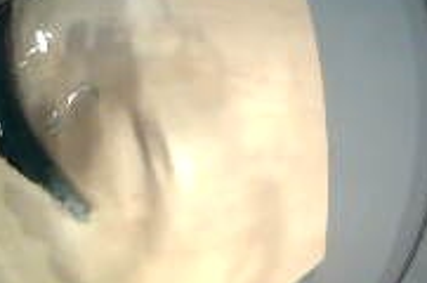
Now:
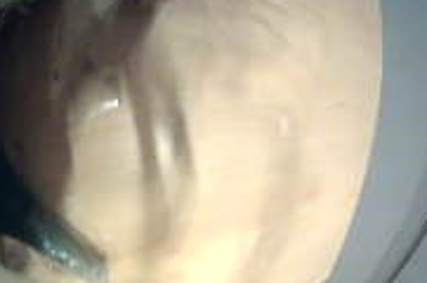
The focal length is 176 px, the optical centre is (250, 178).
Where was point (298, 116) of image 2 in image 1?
[212, 98]
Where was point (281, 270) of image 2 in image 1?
[242, 234]
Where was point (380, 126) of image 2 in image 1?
[365, 111]
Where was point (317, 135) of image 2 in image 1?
[236, 110]
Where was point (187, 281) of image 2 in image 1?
[148, 226]
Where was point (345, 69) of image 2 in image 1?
[256, 57]
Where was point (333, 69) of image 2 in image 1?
[241, 60]
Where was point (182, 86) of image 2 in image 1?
[129, 92]
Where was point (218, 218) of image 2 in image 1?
[162, 171]
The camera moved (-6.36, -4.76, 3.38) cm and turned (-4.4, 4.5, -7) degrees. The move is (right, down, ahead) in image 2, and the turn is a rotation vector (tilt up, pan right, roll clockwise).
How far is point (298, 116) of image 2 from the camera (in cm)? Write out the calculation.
Match in image 1: (212, 98)
Lens distortion: too large to triangulate
Depth by eye: about 10.2 cm
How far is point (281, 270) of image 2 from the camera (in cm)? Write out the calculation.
Match in image 1: (242, 234)
Lens distortion: too large to triangulate
Depth by eye: about 16.7 cm
